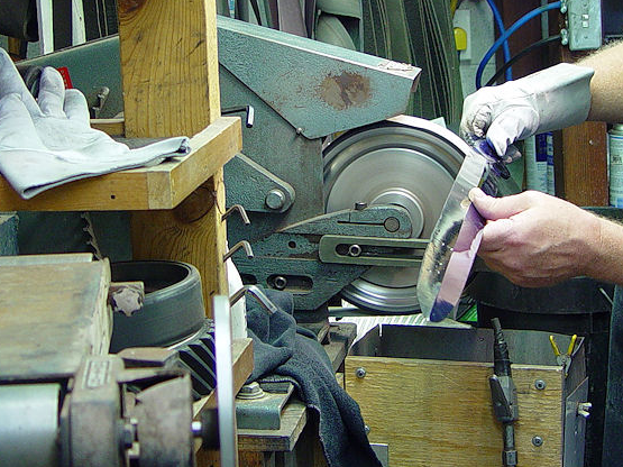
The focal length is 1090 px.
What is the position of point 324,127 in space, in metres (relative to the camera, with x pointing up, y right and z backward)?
(0.22, 0.03, -2.23)

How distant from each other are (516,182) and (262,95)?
2.18 m

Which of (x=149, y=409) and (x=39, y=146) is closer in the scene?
(x=149, y=409)

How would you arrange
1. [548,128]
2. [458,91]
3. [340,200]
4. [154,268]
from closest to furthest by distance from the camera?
[154,268] → [548,128] → [340,200] → [458,91]

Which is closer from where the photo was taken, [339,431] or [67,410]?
[67,410]

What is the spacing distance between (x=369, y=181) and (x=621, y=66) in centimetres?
61

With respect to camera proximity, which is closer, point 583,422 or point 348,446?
point 348,446

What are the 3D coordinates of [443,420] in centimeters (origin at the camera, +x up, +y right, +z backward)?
(-35, 25, -206)

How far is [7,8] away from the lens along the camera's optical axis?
2.37 m

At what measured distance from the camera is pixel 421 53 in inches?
165

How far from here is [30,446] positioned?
677mm

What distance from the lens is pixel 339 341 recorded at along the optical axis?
2139 mm

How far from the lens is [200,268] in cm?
153

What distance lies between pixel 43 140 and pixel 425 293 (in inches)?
28.4

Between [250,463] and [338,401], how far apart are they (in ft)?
0.68

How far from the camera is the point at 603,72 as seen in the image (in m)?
2.03

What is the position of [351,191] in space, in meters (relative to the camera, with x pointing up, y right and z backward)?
(0.09, 0.09, -2.39)

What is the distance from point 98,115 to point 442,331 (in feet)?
2.89

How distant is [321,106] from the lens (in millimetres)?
2215

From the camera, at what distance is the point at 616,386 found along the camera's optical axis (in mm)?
1809

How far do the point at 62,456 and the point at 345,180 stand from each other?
1755mm

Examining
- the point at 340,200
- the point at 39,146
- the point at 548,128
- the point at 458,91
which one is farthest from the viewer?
the point at 458,91

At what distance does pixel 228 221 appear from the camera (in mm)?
2316
